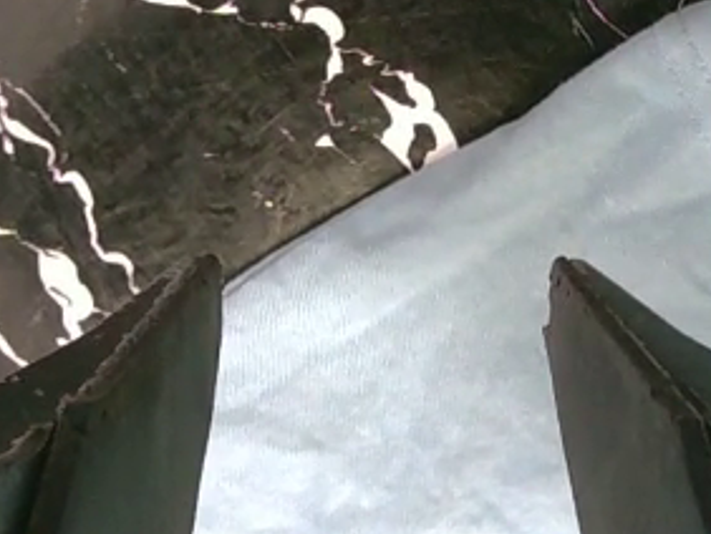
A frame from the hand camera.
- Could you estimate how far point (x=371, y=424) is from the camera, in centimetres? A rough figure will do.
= 26
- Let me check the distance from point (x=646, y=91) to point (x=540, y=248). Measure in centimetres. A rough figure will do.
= 4
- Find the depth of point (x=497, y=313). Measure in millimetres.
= 241
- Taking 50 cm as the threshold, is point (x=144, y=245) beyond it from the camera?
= no
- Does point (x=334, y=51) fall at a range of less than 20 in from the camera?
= yes
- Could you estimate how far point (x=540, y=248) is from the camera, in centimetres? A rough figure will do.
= 23
